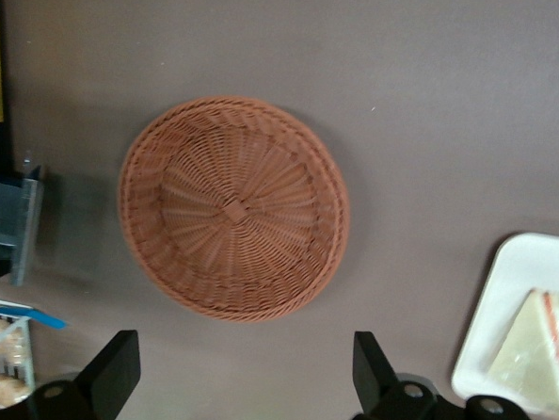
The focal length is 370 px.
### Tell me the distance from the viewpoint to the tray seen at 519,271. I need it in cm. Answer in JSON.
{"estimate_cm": 47.1}

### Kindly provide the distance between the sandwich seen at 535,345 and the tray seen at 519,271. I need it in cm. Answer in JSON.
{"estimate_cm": 11.8}

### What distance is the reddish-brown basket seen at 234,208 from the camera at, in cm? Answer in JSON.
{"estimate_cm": 49.1}

